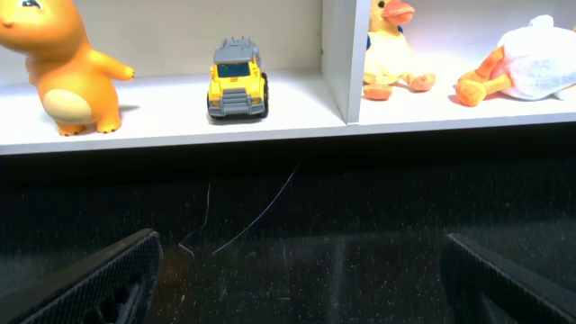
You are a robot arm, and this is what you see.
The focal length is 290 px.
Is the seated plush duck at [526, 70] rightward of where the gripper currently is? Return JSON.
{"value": true}

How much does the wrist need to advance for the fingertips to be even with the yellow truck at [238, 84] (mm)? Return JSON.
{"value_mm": 216}

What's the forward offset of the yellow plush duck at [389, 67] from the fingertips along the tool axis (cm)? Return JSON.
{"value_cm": 31.2}

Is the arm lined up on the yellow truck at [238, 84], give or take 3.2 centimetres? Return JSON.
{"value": false}

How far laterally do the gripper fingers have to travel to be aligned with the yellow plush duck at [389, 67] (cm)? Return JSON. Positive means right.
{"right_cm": 11.3}

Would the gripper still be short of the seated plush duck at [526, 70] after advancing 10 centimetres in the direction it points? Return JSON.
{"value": true}

